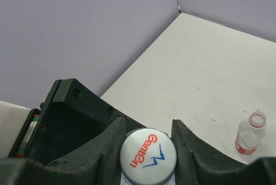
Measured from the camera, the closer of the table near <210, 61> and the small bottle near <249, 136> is the small bottle.
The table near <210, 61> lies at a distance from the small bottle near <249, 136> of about 34.9 cm.
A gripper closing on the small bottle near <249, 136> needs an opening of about 5.6 cm.
